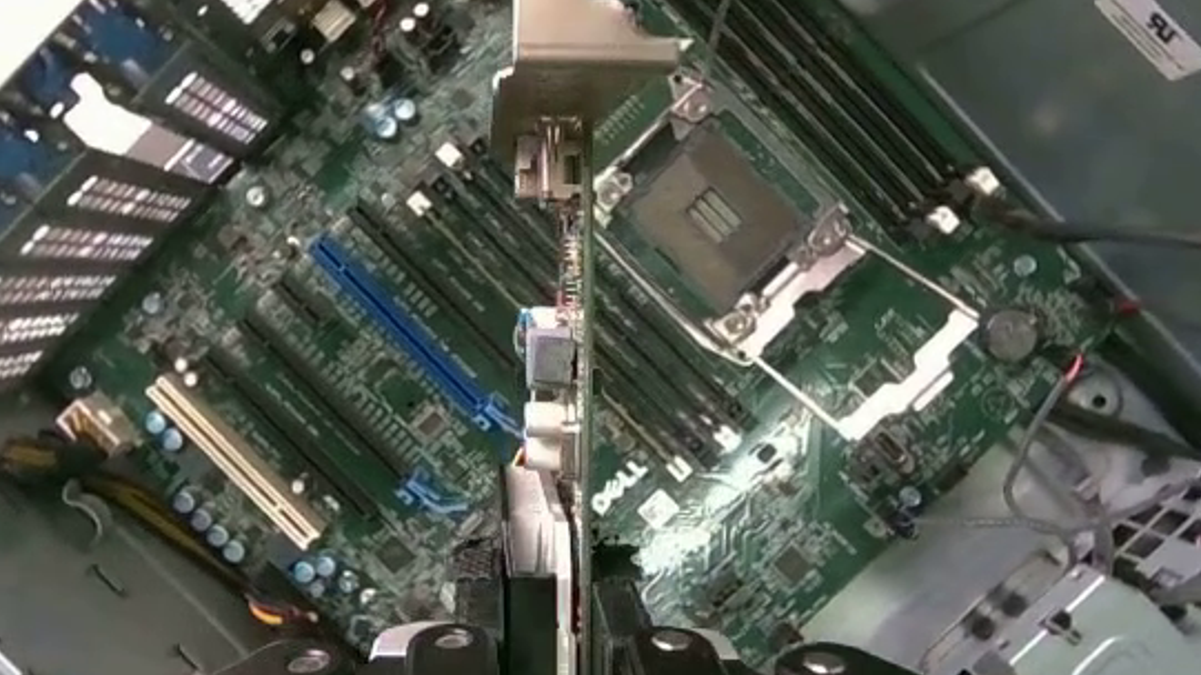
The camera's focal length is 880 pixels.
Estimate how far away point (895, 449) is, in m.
0.332
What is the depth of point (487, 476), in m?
0.345
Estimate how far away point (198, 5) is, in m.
0.253
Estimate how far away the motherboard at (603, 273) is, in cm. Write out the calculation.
Physical size ≈ 30.5 cm
Edges: (294, 583), (851, 26)
Apparent size = √((851 − 294)² + (583 − 26)²) = 788 px
Depth = focal length × physical size ÷ apparent size = 880 × 30.5 ÷ 788 = 34.1 cm
